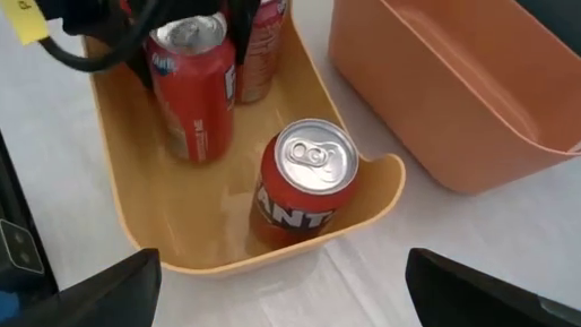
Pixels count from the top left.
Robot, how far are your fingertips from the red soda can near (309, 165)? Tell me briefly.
I'd put it at 0.131 metres.
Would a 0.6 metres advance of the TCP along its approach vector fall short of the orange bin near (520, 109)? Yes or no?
no
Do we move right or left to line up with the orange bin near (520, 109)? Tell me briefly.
Right, as far as I can tell.
